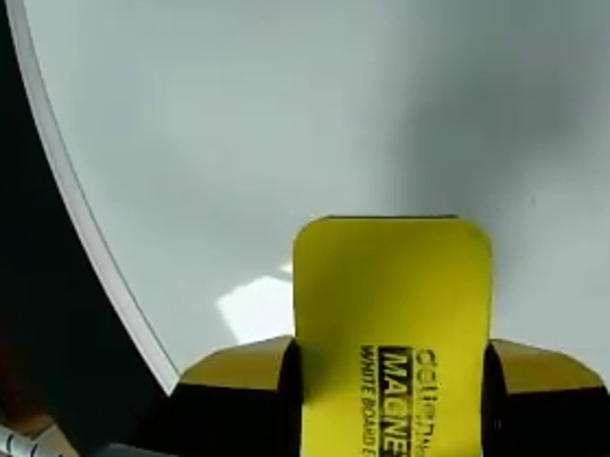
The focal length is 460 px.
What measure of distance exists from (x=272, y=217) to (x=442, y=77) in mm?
115

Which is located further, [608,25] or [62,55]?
[62,55]

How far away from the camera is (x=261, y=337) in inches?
10.07

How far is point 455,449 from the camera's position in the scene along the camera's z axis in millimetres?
96

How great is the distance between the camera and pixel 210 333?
261mm

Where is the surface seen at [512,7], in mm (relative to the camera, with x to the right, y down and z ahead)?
(108, -115, 205)

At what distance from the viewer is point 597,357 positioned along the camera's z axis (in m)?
0.224

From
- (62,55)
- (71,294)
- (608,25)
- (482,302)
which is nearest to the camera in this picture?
(482,302)

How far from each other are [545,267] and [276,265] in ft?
0.472

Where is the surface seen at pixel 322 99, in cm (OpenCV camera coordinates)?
(0.8, -6.6, 23.0)

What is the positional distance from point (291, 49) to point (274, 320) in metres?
0.146

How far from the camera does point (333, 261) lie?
0.102 metres

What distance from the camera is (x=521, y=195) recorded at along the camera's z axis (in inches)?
8.62

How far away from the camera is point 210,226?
251mm

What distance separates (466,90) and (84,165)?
0.228 meters

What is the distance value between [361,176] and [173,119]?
110 mm

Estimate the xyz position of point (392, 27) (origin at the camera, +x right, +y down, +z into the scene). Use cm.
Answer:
(4.3, -10.3, 21.8)

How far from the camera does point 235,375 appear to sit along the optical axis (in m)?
0.093

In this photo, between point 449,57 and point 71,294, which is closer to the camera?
point 449,57

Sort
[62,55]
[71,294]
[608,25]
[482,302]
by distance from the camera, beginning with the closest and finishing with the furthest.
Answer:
1. [482,302]
2. [608,25]
3. [62,55]
4. [71,294]

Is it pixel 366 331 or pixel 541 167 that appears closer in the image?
pixel 366 331

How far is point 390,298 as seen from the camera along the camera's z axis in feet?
0.321

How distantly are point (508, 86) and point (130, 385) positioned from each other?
29.4 centimetres
